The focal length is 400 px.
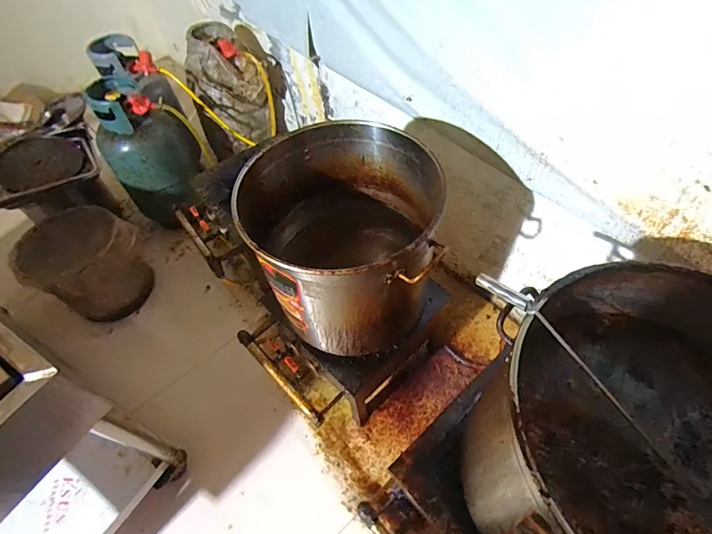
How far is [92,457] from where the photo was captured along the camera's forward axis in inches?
44.32

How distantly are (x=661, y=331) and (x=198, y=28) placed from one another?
193.2cm

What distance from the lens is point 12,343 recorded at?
2.484 ft

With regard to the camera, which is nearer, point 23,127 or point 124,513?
point 124,513

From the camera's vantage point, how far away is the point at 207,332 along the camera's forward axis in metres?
1.635

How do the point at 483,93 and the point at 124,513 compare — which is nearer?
the point at 483,93

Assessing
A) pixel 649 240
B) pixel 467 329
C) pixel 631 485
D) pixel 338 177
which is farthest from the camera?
pixel 467 329

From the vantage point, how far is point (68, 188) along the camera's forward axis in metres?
1.637

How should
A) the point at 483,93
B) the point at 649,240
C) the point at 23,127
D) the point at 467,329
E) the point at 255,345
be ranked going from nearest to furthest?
the point at 649,240 < the point at 483,93 < the point at 255,345 < the point at 467,329 < the point at 23,127

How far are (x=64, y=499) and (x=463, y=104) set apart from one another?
62.00 inches

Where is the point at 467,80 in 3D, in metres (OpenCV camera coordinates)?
(0.297, -0.493, 1.047)

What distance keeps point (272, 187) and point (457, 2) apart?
65.1 cm

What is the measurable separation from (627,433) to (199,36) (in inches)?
77.72

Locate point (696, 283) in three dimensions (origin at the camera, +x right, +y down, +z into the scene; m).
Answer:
(0.641, 0.030, 0.731)

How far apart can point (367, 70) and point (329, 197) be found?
21.03 inches

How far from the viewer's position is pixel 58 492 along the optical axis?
3.781 feet

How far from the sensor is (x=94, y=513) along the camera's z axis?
1.161 meters

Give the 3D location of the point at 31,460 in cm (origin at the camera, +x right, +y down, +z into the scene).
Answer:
(-58.7, 35.1, 74.7)

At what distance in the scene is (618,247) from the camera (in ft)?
3.364

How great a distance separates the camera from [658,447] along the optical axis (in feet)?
2.075

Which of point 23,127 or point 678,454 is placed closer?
point 678,454

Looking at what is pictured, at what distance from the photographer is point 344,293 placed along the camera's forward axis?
2.690 feet

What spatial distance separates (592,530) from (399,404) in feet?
2.860
